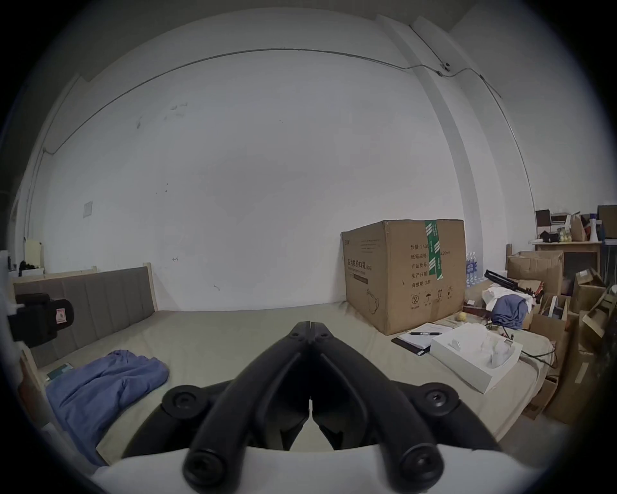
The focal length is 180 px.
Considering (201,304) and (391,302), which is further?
(201,304)

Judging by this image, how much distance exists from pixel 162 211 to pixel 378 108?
7.052 feet

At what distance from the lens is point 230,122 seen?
3.960ft

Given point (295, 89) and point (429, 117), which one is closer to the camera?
point (295, 89)

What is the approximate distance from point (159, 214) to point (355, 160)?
1632 millimetres

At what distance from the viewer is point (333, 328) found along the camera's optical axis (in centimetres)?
83.0

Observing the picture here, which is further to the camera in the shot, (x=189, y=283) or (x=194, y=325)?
(x=189, y=283)

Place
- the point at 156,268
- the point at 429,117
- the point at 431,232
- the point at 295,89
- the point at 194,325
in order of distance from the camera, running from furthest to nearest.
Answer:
1. the point at 429,117
2. the point at 295,89
3. the point at 156,268
4. the point at 194,325
5. the point at 431,232

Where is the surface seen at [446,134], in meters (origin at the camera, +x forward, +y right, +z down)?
(1.507, 1.660, -1.359)

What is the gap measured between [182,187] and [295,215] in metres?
0.926

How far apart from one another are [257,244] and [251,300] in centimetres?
39.3

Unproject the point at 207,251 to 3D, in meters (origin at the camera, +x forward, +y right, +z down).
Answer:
(1.182, -0.719, 0.027)

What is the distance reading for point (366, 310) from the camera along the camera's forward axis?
91.6cm

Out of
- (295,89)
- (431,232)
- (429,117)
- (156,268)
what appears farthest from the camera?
(429,117)

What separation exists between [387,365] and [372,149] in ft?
4.996

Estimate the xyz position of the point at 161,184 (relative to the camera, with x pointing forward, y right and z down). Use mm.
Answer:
(1127, -1197, -511)

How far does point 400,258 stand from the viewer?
0.697m

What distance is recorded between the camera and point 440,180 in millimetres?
1443

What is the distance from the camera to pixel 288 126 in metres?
1.266

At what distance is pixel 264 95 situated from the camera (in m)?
1.243

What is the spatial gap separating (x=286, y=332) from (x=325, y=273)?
567 mm

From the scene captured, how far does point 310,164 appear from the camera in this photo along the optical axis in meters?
1.284

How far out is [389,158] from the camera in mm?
1369
